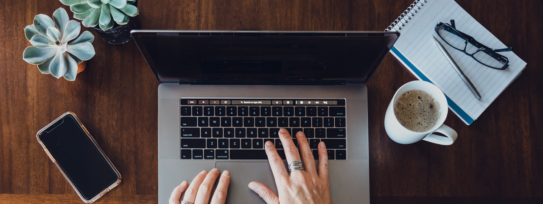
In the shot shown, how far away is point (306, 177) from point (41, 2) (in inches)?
33.4

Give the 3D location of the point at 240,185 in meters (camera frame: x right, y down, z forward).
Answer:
(-0.08, 0.21, 0.75)

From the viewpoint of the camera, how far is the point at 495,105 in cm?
80

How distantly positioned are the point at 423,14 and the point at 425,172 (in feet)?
1.38

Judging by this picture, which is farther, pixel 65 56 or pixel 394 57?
pixel 394 57

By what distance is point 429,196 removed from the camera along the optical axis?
78 cm

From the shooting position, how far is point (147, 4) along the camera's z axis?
0.83 metres

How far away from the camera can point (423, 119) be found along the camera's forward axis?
0.71 m

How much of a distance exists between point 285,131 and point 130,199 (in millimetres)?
434

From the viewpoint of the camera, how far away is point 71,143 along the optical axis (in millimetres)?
758

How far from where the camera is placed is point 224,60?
690 millimetres

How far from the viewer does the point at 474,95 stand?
771mm

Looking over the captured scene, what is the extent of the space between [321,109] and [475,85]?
0.41m

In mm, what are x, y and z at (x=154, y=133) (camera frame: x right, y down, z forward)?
(-306, 83, 794)

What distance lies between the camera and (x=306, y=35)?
23.4 inches

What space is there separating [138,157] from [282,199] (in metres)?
0.38

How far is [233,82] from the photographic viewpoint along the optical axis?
0.78m

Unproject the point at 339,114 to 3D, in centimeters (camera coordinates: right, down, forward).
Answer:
(17, 3, 77)

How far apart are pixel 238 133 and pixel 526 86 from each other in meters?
0.77
